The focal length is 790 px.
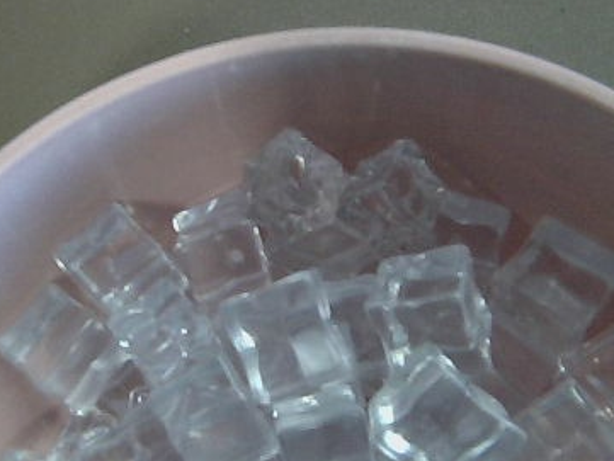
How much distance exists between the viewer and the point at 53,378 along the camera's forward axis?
0.628ft

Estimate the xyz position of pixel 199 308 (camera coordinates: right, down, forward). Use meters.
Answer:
(-0.026, 0.019, 0.188)

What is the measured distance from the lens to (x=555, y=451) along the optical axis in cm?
18.8

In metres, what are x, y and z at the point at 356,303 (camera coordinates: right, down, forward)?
(0.012, 0.017, 0.187)

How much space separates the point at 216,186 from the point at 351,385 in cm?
5.8

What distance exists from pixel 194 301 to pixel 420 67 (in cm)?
7.7

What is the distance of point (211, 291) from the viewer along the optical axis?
19.0 cm

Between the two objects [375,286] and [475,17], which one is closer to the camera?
[375,286]

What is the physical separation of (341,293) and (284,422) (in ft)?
0.108

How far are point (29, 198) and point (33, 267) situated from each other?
0.031m

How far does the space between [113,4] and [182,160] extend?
8.8 cm

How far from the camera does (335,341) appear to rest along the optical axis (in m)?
0.184

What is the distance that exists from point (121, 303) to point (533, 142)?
0.099 metres

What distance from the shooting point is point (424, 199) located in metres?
0.191

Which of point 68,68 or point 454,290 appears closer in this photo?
point 454,290

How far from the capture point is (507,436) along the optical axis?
18.5cm

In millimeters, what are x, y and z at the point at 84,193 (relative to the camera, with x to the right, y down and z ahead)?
(-50, -8, 172)

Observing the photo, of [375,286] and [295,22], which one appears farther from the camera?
[295,22]

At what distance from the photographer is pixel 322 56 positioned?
5.82 inches

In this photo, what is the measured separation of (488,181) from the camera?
0.189 m

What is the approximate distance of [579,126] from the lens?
0.509 ft
